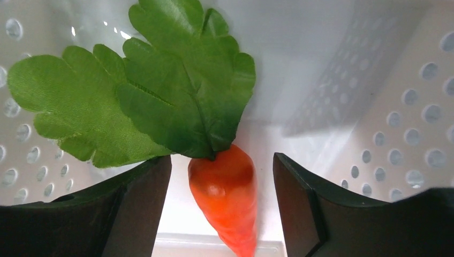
How far is the carrot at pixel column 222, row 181 from where the fingertips are?
Answer: About 1.9 centimeters from the carrot.
